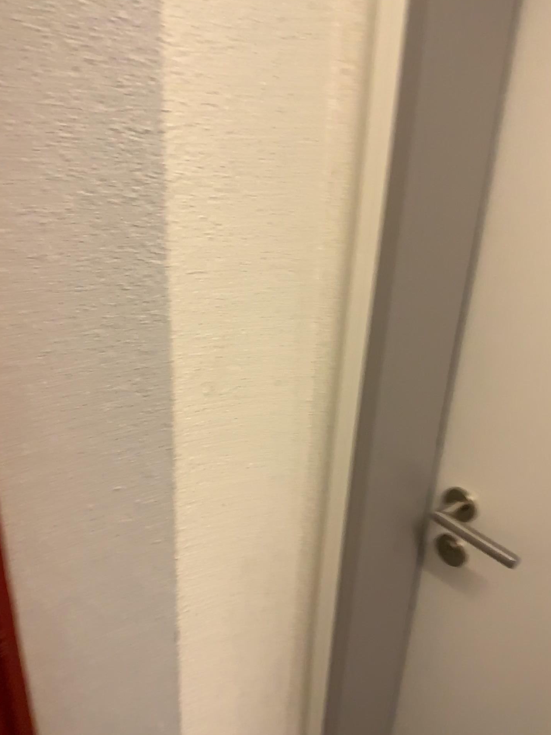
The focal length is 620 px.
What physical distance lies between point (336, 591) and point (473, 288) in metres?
0.49

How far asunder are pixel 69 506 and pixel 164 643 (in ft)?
0.66

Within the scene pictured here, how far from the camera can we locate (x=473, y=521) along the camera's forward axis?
0.91 meters

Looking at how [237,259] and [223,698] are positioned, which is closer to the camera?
[237,259]

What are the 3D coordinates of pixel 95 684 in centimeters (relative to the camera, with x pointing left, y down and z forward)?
(26, 45, 89)

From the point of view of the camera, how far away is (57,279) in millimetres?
640

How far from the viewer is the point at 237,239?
0.67 m

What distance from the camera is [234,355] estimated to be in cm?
71

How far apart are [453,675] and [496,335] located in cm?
59

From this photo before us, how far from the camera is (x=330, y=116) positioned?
73 centimetres

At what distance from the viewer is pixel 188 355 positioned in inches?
24.9

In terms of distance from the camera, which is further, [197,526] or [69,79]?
[197,526]

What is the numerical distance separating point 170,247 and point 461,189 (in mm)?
393

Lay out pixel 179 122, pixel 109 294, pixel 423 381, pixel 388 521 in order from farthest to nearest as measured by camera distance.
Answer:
pixel 388 521 > pixel 423 381 > pixel 109 294 > pixel 179 122

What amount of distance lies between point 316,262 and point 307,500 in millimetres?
381

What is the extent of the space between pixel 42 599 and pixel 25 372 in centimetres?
36

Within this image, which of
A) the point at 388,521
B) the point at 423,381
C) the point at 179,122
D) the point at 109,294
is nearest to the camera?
the point at 179,122

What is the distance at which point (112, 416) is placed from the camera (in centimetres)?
65

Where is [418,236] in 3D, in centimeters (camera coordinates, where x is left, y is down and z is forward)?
(-17, -16, 75)

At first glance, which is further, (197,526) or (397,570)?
(397,570)

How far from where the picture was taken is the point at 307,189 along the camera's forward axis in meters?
0.75

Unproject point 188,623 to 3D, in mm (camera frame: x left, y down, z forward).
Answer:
(104, 306, 746)

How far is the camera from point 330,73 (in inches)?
28.1
